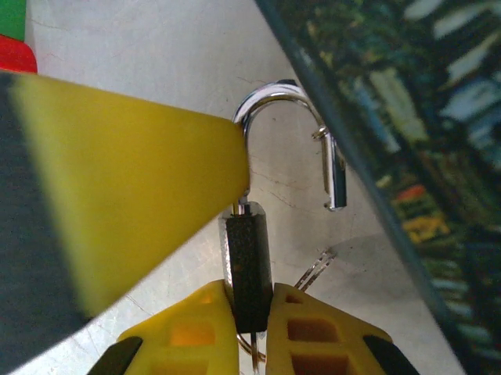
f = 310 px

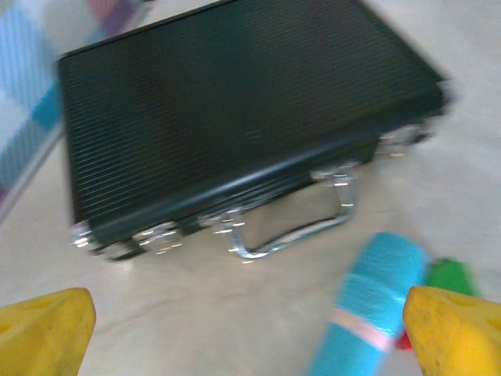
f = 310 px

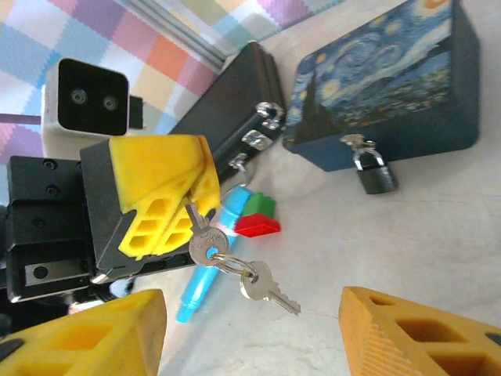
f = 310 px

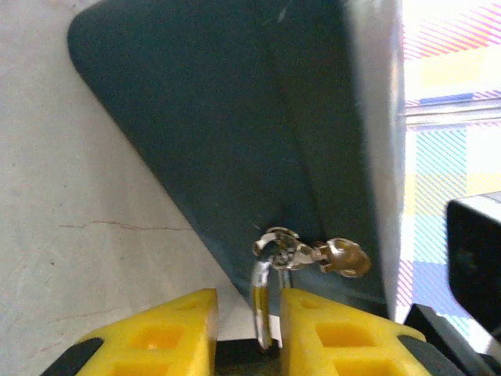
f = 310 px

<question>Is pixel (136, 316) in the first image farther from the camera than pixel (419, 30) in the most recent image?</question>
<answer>no</answer>
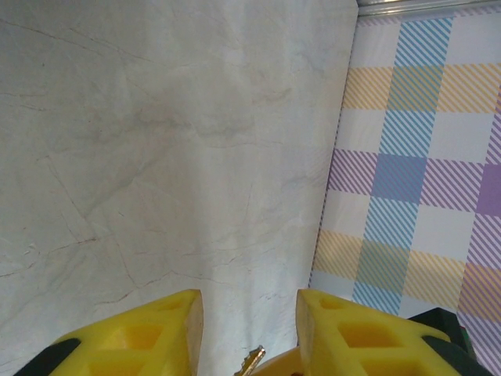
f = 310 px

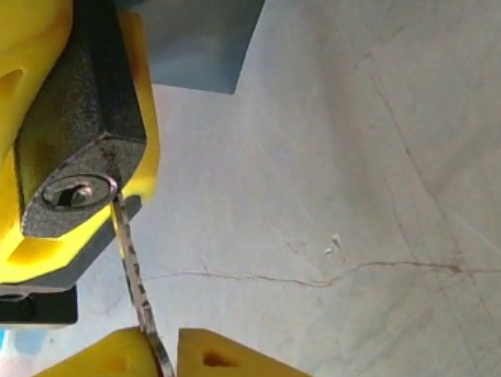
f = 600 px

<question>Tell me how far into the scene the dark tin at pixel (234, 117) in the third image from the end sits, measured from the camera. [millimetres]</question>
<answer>roughly 74 millimeters</answer>
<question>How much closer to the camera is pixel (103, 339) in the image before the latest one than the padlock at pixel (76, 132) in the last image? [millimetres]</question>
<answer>22 millimeters</answer>
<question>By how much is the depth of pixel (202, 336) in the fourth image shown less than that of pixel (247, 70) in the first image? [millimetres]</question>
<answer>54 millimeters</answer>
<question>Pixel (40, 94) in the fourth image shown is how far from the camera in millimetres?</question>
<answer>roughly 77 millimeters</answer>
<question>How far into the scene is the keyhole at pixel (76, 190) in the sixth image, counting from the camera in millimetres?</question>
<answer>roughly 92 millimeters</answer>
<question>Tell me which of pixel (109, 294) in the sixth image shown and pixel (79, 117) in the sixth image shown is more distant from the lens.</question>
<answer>pixel (109, 294) in the sixth image shown</answer>
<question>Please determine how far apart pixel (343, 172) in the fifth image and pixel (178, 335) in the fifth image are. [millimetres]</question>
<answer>roughly 635 millimeters</answer>
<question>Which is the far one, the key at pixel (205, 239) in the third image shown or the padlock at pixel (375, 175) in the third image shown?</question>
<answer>the padlock</answer>
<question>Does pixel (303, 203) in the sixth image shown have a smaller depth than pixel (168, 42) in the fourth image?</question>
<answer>no</answer>
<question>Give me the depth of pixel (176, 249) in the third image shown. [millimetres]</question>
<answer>roughly 160 millimeters</answer>
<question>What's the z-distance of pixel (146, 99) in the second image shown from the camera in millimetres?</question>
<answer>roughly 253 millimeters</answer>
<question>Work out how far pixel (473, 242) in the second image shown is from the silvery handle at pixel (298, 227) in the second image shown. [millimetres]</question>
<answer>roughly 134 millimeters</answer>
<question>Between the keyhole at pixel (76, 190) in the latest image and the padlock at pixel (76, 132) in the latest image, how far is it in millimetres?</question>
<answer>roughly 11 millimeters</answer>
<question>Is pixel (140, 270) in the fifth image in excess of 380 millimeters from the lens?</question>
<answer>no</answer>
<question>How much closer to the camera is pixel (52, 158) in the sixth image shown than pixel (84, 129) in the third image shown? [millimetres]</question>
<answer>92 millimeters</answer>
